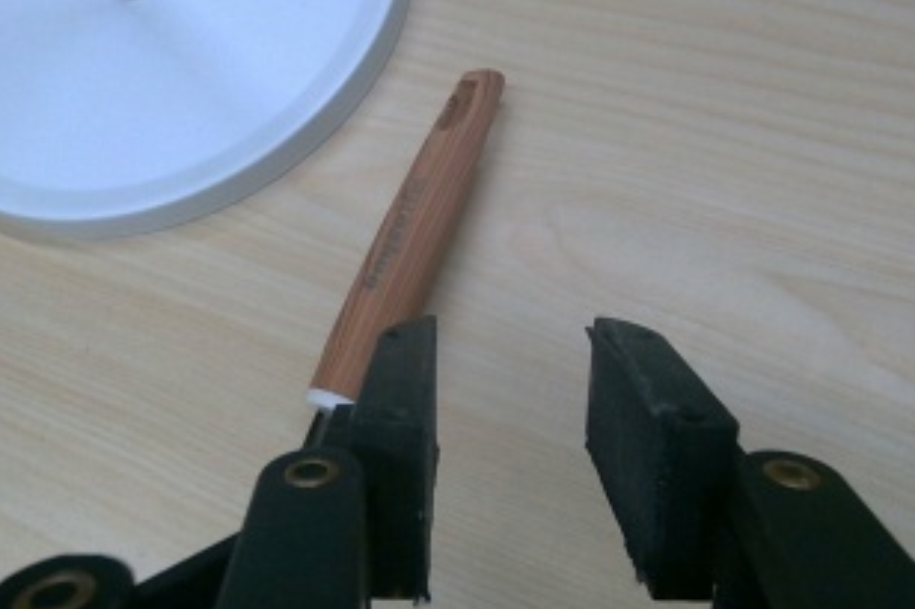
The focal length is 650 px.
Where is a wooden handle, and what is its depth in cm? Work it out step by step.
Location: (387, 292)
Edges: (382, 227), (441, 255)
Size in pixels = √((441 − 382)² + (255 − 227)²) = 65 px
True size ≈ 1.9 cm
Distance from the camera = focal length × true size / size in pixels = 650 × 1.9 / 65 = 19.0 cm
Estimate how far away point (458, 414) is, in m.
0.191
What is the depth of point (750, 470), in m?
0.071
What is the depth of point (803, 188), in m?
0.198
